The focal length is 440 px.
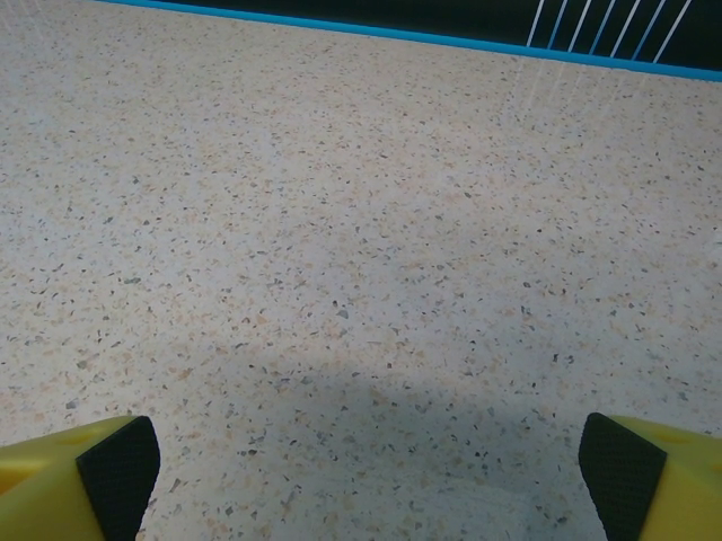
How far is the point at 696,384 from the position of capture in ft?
0.608

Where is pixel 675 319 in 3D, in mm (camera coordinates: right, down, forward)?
(147, 21, 205)

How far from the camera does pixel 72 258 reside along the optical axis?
8.46 inches

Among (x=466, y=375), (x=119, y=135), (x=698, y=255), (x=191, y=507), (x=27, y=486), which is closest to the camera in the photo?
(x=27, y=486)

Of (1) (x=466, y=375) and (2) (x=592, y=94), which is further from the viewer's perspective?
(2) (x=592, y=94)

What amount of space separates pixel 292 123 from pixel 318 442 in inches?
8.18

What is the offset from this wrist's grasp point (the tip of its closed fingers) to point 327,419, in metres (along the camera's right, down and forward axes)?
(-0.015, 0.022, 0.078)

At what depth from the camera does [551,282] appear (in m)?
0.217

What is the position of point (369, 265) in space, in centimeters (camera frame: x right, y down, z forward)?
(0.3, -0.5, 21.9)

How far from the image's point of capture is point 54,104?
29.6cm

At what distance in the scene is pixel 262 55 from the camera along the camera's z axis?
1.134 ft

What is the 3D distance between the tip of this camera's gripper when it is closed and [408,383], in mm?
91

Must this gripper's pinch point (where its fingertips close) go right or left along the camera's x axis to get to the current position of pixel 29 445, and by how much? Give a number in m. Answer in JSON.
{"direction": "left", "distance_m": 0.059}

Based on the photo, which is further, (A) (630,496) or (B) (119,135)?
(B) (119,135)

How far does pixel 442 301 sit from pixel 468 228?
5.2 cm

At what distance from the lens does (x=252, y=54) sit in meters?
0.346

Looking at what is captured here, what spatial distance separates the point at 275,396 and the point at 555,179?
0.671 ft

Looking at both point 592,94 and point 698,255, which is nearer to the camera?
point 698,255

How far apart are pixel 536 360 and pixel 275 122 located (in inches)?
8.51

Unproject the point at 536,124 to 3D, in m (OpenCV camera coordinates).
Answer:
(0.119, -0.103, 0.300)

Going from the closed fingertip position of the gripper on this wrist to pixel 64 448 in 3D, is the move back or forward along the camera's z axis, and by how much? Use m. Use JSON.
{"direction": "back", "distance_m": 0.018}

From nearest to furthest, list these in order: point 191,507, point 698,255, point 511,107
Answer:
point 191,507 < point 698,255 < point 511,107

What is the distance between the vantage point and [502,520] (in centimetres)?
15.1

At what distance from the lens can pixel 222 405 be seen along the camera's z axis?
0.173 metres

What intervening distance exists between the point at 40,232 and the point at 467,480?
23.5 cm

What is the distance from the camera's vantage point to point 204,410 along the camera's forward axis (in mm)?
171
